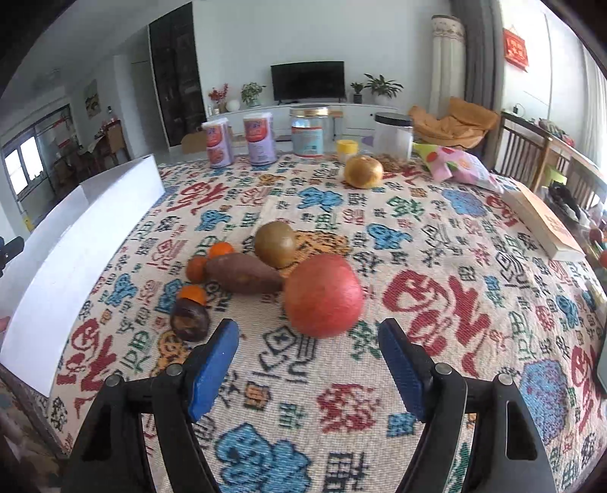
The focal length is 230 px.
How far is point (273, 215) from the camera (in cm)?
32.7
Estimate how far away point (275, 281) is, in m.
0.212
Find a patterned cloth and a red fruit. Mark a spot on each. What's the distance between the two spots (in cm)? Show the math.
Patterned cloth: at (304, 413), depth ≈ 14.3 cm
Red fruit: at (323, 293), depth ≈ 15.4 cm
Offset in the image plane ≈ 9.0 cm
Depth offset = 15.4 − 14.3 = 1.1 cm
Total distance = √(offset in the image plane² + depth offset²) = √(9.0² + 1.1²) = 9.1 cm
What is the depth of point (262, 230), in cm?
24.0
